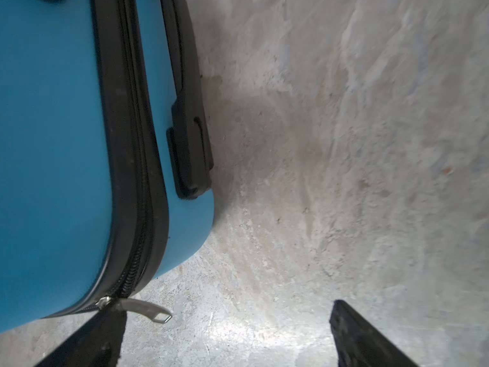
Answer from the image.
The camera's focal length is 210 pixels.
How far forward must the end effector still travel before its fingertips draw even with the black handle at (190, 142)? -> Looks like 69 mm.
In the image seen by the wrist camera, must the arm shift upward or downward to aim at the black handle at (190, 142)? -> The answer is up.
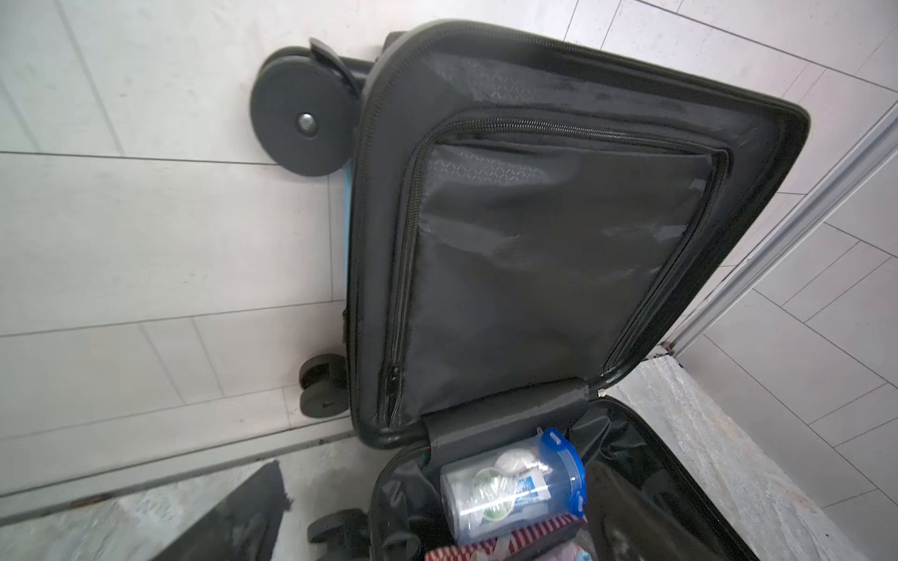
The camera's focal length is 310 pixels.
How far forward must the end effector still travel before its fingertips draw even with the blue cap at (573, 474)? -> Looks like 165 mm.
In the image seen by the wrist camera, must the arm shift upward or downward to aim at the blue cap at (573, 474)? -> The answer is down.
